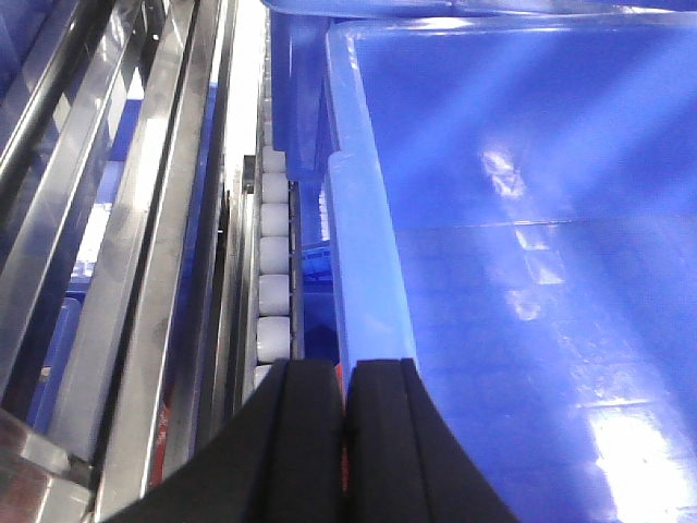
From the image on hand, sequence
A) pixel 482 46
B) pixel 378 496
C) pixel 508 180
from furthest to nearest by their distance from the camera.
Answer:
pixel 508 180 > pixel 482 46 > pixel 378 496

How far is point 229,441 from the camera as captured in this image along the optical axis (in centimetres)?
8.2

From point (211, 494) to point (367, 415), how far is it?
0.030 meters

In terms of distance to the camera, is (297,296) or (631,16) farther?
(297,296)

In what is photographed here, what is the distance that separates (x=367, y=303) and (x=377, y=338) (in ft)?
0.042

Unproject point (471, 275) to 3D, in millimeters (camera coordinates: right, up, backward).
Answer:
(102, -28, -402)

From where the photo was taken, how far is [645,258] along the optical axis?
0.419 meters

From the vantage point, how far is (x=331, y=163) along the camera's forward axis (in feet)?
0.732

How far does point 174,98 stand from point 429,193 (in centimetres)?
27.8

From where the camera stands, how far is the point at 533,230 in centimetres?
43.3

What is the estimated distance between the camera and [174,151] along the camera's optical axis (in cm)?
47.4

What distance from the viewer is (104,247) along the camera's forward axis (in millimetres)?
401

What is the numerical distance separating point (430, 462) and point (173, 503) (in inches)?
1.41

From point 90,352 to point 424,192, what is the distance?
0.824 ft

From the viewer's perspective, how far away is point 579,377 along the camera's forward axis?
0.354 meters

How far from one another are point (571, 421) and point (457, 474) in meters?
0.299

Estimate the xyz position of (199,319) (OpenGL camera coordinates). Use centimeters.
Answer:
(-10.2, -6.2, -41.2)

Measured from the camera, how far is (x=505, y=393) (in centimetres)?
34.1

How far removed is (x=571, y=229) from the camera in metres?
0.436

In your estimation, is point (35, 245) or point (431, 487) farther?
point (35, 245)

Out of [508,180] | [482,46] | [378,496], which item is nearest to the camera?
[378,496]

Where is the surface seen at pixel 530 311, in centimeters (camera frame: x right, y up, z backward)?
(14.0, -5.2, -38.4)
